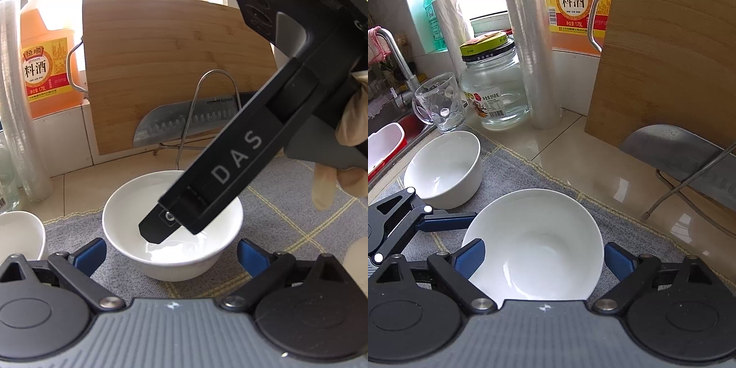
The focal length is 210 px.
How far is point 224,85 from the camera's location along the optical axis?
11.63 inches

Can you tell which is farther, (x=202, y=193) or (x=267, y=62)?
(x=267, y=62)

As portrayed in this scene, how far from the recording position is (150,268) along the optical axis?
117 millimetres

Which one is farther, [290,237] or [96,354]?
[290,237]

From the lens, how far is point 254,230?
0.694 ft

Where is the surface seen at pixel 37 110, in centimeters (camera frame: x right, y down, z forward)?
(-22.8, -11.8, 25.6)

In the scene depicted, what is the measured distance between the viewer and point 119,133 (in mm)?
250

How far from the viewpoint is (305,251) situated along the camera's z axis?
18.2cm

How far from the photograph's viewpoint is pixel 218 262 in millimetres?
180

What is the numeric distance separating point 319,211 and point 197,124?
0.206 m

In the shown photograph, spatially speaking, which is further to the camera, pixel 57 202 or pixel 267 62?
pixel 267 62

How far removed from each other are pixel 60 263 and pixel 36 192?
0.235 metres

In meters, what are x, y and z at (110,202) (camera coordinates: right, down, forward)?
(-0.057, 0.015, 0.158)

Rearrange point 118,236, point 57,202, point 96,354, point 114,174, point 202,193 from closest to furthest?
point 96,354
point 202,193
point 118,236
point 57,202
point 114,174

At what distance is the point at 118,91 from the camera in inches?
9.53

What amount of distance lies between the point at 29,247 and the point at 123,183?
0.525 feet

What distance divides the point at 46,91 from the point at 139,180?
0.747 feet

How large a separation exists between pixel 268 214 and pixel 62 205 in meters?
0.267

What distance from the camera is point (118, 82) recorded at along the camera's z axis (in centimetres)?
24.0

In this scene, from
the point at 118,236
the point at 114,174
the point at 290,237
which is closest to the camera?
the point at 118,236

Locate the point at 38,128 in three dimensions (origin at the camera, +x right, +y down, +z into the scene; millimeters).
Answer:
(-228, -90, 266)

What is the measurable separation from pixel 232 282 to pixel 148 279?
72mm

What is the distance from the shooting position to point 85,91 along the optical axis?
0.229 metres
